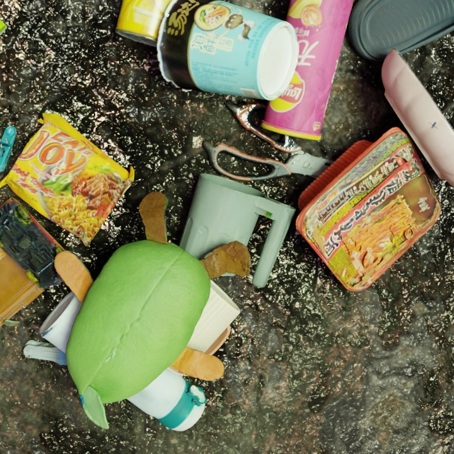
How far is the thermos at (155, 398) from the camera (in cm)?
71.9
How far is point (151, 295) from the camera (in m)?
0.594
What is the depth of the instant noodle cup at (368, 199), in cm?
70.6
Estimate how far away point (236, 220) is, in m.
0.645
